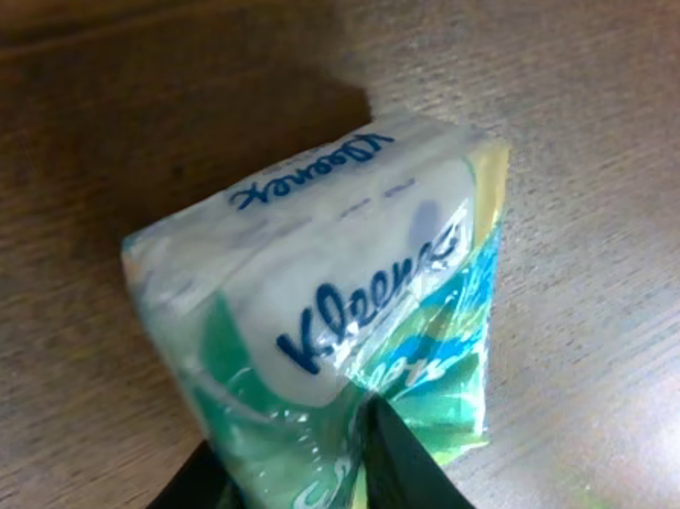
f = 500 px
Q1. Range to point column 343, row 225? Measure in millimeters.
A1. 68 millimeters

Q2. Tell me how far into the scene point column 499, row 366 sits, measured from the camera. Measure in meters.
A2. 0.146 meters

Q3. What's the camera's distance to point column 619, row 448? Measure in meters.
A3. 0.232 meters

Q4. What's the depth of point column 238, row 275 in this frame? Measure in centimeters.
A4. 6.1 centimeters

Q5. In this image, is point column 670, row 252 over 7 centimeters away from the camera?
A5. Yes

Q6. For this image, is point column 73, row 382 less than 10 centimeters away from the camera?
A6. Yes

